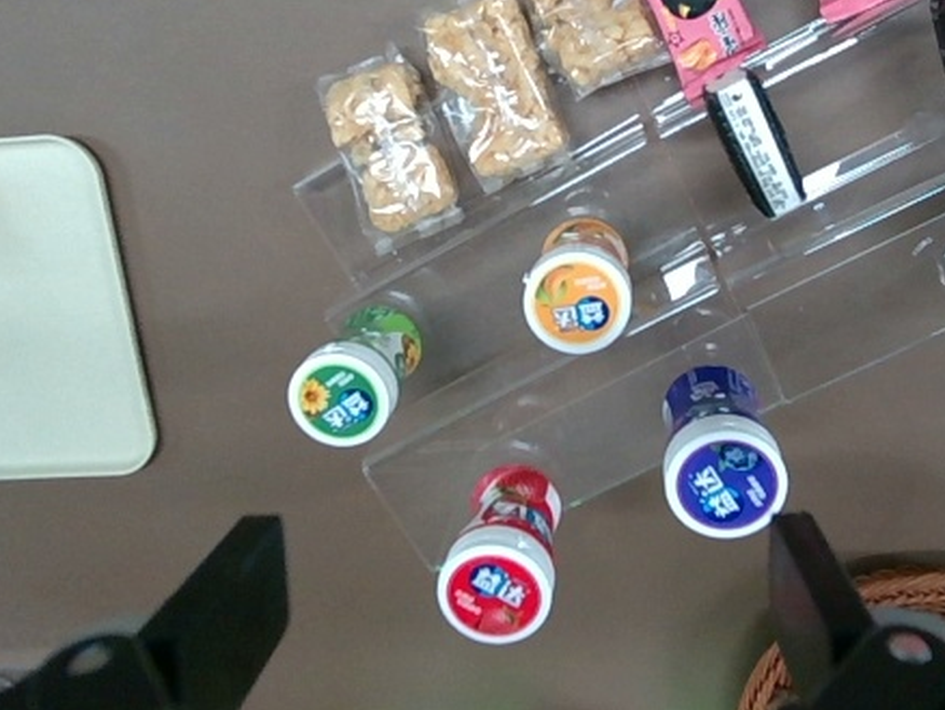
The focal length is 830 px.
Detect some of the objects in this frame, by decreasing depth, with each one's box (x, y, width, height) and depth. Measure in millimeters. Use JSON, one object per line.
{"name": "clear bag of crackers", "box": [317, 45, 145, 201], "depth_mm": 526}
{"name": "black and white package", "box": [706, 69, 99, 149], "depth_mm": 422}
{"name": "red-labeled white bottle", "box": [436, 464, 125, 181], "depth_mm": 388}
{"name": "blue-labeled white bottle", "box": [662, 365, 126, 175], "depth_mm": 369}

